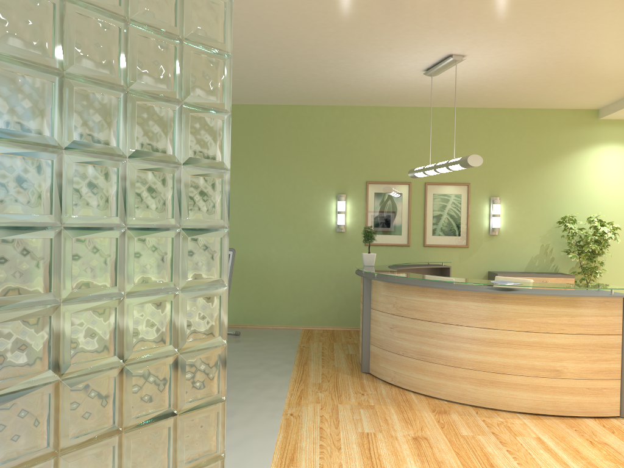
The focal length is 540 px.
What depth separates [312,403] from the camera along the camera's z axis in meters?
4.94

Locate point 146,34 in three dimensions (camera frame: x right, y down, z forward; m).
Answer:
(-0.49, -0.59, 1.61)

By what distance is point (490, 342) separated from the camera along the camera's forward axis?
15.9 feet

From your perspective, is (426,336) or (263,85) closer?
(426,336)

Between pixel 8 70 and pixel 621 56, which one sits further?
pixel 621 56

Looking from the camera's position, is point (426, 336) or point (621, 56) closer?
point (426, 336)

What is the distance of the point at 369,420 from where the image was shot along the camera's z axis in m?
4.53

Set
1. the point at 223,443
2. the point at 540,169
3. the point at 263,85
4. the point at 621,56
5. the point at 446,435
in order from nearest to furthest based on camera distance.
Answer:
the point at 223,443 → the point at 446,435 → the point at 621,56 → the point at 263,85 → the point at 540,169

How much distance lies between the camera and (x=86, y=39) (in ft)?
4.79

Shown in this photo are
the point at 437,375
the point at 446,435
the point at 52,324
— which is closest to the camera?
the point at 52,324

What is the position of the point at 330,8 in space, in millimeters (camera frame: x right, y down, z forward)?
(160, -1949, 4666)

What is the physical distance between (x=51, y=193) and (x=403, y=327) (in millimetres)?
4437

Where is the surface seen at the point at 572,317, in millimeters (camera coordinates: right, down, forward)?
(2246, 722, 4660)

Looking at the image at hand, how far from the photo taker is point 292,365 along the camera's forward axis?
6259mm

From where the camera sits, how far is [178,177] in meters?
1.71

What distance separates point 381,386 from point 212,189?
417 centimetres

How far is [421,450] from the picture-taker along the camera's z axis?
3.93 m

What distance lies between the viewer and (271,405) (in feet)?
15.9

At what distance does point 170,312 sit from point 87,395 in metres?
0.34

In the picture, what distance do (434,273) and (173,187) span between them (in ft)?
22.3

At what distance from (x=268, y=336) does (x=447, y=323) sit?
3.45 meters

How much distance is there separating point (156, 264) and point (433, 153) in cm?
725

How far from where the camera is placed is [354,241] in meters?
8.43
